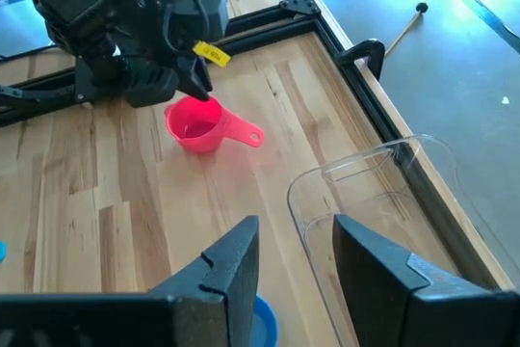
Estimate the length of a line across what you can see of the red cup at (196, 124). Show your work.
Physical span ≈ 12.4 cm
Edges: (166, 124), (253, 124)
Span in pixels = 253 - 166 = 87 px
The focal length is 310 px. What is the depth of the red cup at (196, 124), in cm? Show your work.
Depth = focal length · physical span / span in pixels = 310 · 12.4 / 87 = 44.2 cm
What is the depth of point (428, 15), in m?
1.84
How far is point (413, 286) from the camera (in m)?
0.06
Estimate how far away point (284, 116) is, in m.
0.48
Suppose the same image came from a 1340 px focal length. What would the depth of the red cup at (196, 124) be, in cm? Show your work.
Depth = focal length · physical span / span in pixels = 1340 · 12.4 / 87 = 191.0 cm
